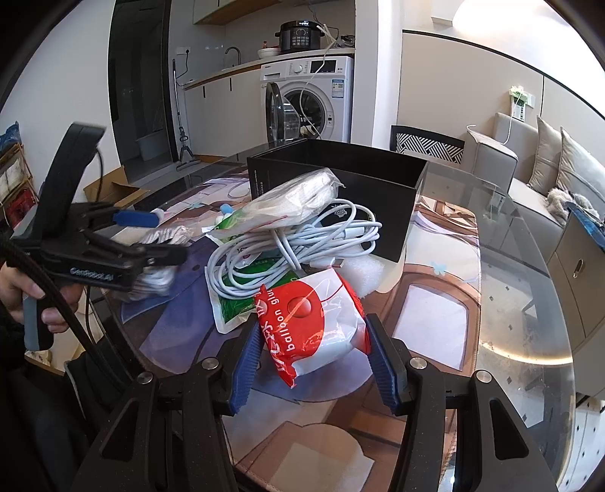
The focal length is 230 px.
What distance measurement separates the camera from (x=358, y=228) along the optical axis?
0.156 meters

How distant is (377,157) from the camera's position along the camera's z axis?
0.264m

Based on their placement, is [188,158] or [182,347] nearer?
[182,347]

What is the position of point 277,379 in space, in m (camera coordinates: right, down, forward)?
(-0.022, 0.070, 0.126)

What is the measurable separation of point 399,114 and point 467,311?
168.3 cm

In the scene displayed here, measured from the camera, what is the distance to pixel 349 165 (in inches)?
11.40

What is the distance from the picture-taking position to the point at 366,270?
15.0 cm

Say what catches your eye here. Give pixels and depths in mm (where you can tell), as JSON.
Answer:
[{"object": "open black box", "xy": [343, 193]}, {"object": "coiled white cable", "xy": [294, 242]}, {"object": "washing machine", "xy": [314, 98], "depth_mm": 1060}, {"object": "sofa", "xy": [522, 151]}, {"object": "round glass table", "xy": [510, 265]}]

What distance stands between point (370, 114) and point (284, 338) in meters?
1.253

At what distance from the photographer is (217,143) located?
179.5 centimetres

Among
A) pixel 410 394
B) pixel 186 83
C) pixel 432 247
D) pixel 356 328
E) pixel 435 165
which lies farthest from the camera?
pixel 186 83

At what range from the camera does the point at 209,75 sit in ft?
4.448

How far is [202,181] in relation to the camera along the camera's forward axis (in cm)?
39.1

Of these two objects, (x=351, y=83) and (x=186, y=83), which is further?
(x=186, y=83)

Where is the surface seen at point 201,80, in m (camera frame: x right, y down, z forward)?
(-1.012, -1.637, 1.418)

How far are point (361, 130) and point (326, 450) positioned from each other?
1.309 m

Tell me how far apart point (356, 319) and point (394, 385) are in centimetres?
4.5

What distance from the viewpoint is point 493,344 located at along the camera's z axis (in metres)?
0.574
